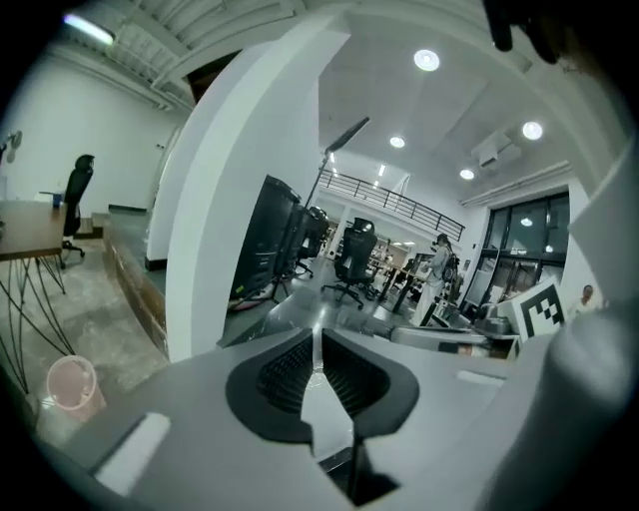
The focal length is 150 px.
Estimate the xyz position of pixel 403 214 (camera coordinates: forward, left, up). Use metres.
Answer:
(5.857, -3.586, 1.752)

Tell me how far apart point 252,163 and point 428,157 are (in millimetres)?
6983

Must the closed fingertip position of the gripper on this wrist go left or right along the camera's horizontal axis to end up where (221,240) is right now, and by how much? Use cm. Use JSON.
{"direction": "left", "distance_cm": 38.7}

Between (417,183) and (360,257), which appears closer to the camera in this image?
(360,257)

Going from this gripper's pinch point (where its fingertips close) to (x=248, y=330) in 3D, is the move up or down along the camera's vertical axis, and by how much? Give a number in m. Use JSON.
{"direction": "down", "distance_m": 0.498}

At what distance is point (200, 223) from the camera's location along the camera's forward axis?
1.379 feet

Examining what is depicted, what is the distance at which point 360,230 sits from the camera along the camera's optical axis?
6.133 ft

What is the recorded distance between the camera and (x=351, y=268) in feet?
6.244

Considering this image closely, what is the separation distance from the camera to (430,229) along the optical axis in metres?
5.479

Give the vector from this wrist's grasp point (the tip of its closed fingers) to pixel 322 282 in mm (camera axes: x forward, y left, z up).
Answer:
(2483, -43, -437)

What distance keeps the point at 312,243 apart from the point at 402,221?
5.029 m

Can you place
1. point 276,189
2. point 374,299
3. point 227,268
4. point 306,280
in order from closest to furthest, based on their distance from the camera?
point 227,268 → point 276,189 → point 306,280 → point 374,299

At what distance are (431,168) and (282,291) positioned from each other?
7.195 metres

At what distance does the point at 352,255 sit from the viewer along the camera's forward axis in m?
1.901

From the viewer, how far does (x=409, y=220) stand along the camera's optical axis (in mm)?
5663

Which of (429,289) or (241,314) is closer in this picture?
(241,314)

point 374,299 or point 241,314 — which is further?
point 374,299

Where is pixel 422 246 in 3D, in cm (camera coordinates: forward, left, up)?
(586.2, -450.3, 39.0)

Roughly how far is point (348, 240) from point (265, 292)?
122.1cm

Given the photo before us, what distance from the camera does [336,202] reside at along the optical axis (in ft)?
20.153

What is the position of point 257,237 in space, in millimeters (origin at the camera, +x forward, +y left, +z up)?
(976, 428, 122)

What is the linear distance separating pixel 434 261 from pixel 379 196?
4862 millimetres

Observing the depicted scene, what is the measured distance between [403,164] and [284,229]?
6.781 metres

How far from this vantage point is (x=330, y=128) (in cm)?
523.3

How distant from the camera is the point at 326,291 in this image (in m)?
2.232

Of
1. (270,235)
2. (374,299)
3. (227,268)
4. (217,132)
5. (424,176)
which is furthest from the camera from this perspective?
(424,176)

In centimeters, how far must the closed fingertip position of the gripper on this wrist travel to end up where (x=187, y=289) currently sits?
61.6
